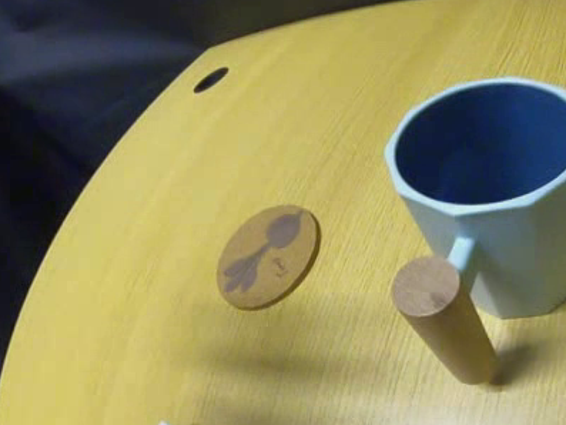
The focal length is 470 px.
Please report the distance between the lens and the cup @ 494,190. 20.8 centimetres
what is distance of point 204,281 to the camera 33.7 centimetres
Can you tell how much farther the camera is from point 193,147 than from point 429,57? 10.7 centimetres
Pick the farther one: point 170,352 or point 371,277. Point 170,352
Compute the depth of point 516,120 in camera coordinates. 17.8 centimetres
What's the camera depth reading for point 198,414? 26.9 centimetres
